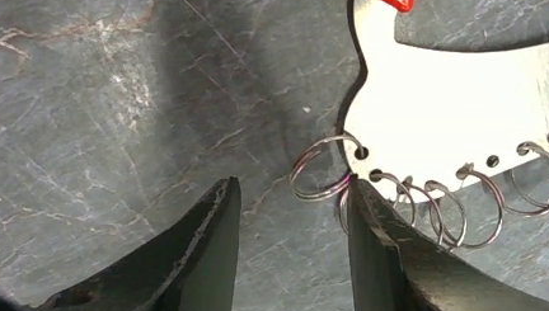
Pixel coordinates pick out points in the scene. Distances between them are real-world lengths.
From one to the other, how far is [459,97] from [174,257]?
3.91 inches

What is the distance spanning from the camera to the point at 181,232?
0.106m

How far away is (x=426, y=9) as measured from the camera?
0.149m

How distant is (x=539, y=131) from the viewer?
163 mm

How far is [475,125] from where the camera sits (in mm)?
159

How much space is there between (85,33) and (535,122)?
0.430 feet

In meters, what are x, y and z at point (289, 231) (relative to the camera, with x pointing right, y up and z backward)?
(0.005, -0.023, -0.170)

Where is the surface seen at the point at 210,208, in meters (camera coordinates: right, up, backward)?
(-0.014, -0.012, -0.122)

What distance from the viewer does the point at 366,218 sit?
0.114 m

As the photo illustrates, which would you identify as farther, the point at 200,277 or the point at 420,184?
the point at 420,184

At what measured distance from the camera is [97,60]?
0.479 feet

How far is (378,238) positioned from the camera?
10.2cm

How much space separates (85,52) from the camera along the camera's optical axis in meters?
0.145

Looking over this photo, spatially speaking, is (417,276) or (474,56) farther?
(474,56)

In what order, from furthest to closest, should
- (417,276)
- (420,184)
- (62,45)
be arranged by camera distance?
(420,184) > (62,45) > (417,276)

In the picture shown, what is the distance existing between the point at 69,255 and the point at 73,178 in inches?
0.98

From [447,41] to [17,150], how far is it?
12.4cm

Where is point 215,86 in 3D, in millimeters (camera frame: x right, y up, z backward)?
(-16, 19, -152)

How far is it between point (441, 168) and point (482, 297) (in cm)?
9.4

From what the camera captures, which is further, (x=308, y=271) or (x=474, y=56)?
(x=308, y=271)

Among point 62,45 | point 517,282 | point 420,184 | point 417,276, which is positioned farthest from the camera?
point 517,282

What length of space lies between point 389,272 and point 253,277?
93mm

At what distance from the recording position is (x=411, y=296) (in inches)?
2.98
